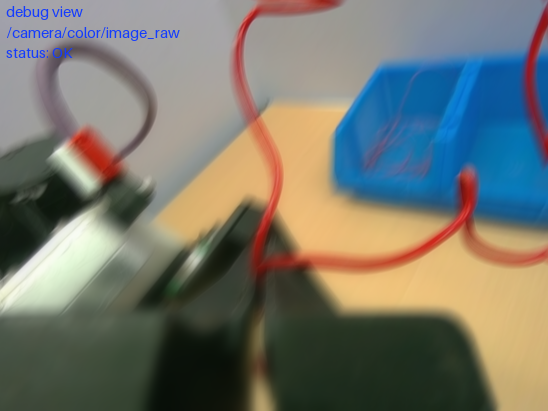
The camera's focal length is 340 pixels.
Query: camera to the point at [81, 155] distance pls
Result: Approximately 13.6 cm.
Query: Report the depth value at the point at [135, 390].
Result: Approximately 3.0 cm.
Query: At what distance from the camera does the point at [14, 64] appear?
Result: Approximately 52.0 cm.
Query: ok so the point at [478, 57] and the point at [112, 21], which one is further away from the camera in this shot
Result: The point at [112, 21].
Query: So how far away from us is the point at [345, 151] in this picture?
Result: Approximately 51.8 cm.
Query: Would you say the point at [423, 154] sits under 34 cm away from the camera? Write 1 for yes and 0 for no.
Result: 0
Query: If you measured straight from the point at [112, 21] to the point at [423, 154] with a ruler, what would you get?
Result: Approximately 59.7 cm.
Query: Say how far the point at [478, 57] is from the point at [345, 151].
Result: Approximately 24.6 cm.
